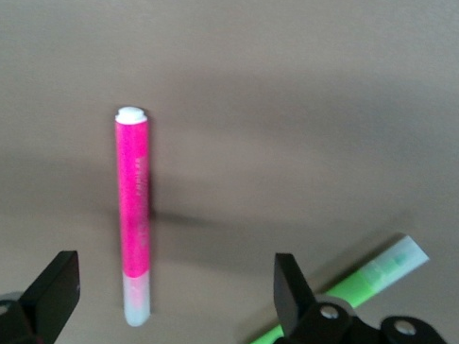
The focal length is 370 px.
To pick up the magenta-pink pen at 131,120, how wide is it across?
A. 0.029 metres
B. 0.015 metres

B

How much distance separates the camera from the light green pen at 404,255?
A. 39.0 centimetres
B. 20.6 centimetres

B

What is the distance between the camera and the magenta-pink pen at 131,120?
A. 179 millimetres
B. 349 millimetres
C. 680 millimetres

A

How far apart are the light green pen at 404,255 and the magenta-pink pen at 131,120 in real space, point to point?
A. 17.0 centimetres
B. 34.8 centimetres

A

